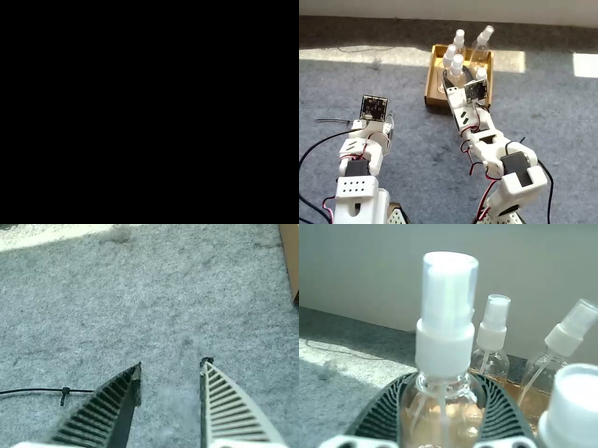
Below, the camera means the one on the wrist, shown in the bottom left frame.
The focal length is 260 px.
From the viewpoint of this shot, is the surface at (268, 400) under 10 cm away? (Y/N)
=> N
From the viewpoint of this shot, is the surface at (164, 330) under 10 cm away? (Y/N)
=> N
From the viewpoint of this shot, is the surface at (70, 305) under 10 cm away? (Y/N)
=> N
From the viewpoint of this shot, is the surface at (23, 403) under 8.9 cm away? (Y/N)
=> N
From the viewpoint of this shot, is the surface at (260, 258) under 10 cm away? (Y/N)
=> N
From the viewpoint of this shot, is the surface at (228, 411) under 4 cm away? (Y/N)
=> N
